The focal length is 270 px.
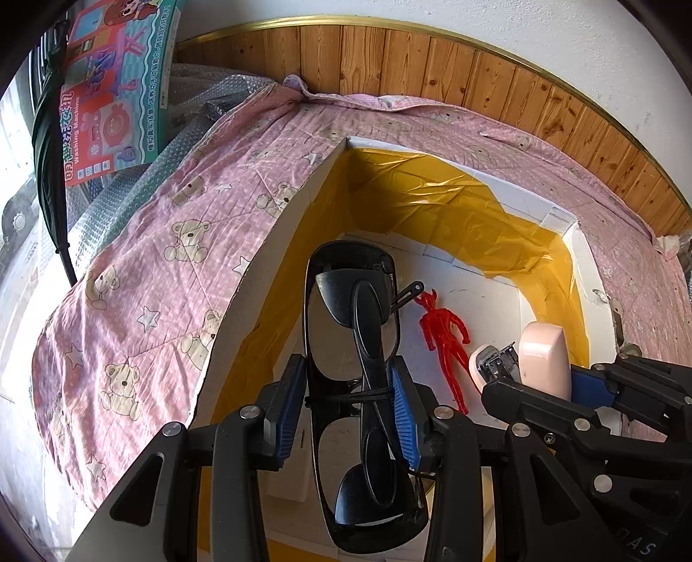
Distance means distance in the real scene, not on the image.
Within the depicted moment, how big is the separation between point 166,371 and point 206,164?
1.103 ft

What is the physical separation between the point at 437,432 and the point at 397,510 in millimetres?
45

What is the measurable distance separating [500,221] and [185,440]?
0.869ft

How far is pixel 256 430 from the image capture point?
72mm

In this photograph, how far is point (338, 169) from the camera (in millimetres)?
198

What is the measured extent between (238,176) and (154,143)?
25.5 centimetres

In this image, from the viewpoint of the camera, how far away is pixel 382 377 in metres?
0.107

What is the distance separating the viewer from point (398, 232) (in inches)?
10.35

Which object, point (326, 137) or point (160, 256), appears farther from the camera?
point (326, 137)

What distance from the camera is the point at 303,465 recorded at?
0.520ft

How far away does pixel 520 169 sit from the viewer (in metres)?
0.416

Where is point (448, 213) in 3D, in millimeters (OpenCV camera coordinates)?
(94, -73, 224)

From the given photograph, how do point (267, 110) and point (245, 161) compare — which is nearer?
point (245, 161)

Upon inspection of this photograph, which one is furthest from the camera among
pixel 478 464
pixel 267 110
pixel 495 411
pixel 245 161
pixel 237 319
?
pixel 267 110

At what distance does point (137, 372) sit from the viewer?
19.7cm

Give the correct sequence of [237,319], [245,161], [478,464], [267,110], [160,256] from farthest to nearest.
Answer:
1. [267,110]
2. [245,161]
3. [160,256]
4. [237,319]
5. [478,464]

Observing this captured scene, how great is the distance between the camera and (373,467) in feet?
0.289

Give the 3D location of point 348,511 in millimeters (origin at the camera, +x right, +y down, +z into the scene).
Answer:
(1, 86, 78)

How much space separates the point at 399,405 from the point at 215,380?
0.268 ft

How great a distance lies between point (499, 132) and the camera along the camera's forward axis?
0.437 meters

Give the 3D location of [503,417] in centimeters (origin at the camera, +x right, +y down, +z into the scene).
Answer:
(6.8, 5.4, 9.0)

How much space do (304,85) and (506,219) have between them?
1.740 feet

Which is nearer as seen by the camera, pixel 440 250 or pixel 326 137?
pixel 440 250
